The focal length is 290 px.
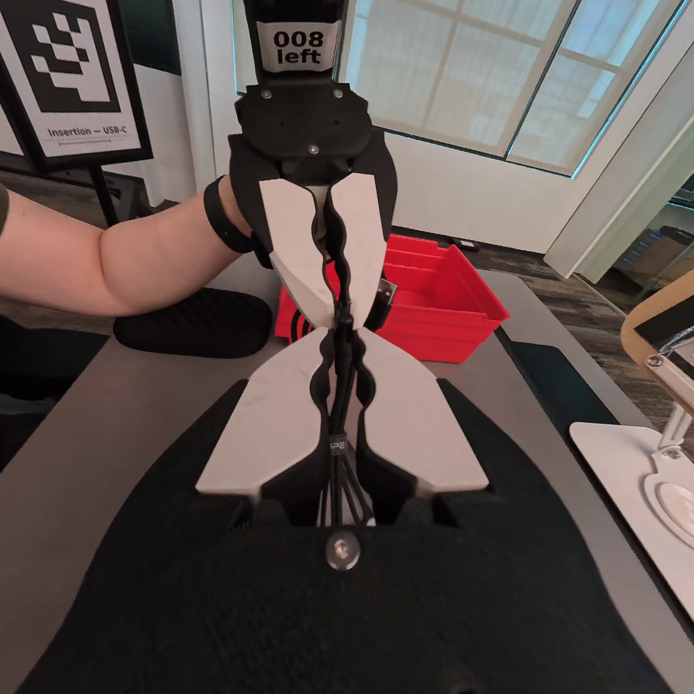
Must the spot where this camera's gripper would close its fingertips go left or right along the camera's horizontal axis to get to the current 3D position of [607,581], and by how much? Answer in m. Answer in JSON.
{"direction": "right", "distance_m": 0.239}

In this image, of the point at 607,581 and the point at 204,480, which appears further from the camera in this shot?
the point at 607,581

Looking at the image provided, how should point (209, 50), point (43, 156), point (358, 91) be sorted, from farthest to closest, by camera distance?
point (358, 91), point (209, 50), point (43, 156)

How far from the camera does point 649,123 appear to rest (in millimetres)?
2301

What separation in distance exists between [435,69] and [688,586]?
9.826ft

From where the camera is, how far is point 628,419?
43.0 centimetres

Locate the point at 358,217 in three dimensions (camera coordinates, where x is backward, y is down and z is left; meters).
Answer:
(-0.156, -0.069, -0.006)

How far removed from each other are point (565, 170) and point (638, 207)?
701 mm

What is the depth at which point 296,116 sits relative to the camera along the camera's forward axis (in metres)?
0.16

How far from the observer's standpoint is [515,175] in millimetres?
2614

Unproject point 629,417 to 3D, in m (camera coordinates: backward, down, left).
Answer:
(-0.435, 0.105, -0.421)

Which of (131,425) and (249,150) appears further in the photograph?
(131,425)

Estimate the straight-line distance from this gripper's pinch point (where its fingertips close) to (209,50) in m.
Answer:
2.86

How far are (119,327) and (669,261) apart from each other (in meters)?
3.94

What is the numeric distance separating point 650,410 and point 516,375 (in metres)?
1.87

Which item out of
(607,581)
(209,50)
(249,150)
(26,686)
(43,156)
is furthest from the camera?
(209,50)

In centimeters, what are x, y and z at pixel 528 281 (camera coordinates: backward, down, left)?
(-264.2, -59.2, -165.1)

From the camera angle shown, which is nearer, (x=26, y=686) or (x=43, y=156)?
(x=26, y=686)

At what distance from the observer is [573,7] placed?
199.8cm

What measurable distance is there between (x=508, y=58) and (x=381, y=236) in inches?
122.29

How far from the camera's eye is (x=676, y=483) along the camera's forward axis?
0.35 meters

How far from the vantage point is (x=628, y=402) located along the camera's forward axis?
45.8cm

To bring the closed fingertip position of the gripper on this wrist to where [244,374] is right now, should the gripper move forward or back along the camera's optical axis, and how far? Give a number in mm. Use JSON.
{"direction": "forward", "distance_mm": 211}

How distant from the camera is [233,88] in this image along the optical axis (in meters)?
2.11

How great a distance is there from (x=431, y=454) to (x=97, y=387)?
0.37 m

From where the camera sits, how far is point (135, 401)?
0.997 feet

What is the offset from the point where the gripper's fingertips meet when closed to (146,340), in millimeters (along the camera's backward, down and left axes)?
(-200, -1, 237)
